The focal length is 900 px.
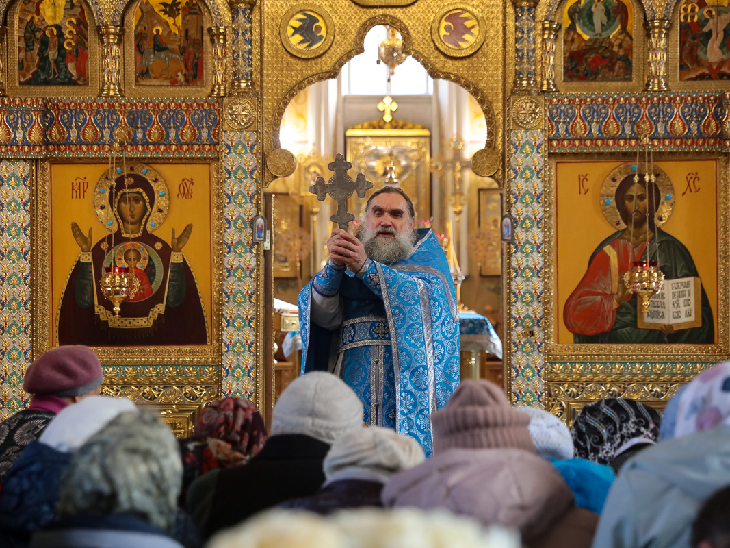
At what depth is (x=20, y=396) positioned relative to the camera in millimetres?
7883

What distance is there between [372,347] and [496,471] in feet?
11.4

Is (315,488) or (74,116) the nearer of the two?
(315,488)

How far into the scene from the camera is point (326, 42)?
7.98m

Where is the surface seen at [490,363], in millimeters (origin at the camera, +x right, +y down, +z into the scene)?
(1571, 1120, 11315)

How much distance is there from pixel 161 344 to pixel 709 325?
4748mm

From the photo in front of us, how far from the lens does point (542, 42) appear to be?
7835 mm

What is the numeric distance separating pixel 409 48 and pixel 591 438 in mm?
5209

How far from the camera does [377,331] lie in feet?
18.6

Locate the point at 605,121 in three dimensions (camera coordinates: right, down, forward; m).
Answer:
(2.07, -1.31, 7.75)

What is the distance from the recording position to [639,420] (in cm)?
340

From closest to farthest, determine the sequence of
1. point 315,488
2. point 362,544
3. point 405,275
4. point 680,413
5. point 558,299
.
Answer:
point 362,544
point 680,413
point 315,488
point 405,275
point 558,299

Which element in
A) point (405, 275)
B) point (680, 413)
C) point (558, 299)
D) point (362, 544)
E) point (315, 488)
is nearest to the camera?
point (362, 544)

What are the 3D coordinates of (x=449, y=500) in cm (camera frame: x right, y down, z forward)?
(20, 54, 216)

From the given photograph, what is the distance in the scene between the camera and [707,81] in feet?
25.6

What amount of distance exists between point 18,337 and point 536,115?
15.9 ft

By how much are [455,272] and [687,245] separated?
3.54 metres

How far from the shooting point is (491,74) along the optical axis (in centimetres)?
791

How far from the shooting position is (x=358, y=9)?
7963 millimetres

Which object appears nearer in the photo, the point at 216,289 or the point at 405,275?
the point at 405,275

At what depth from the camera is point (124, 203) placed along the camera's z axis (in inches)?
315

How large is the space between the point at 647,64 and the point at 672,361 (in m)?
2.57

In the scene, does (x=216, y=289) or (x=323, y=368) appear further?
(x=216, y=289)
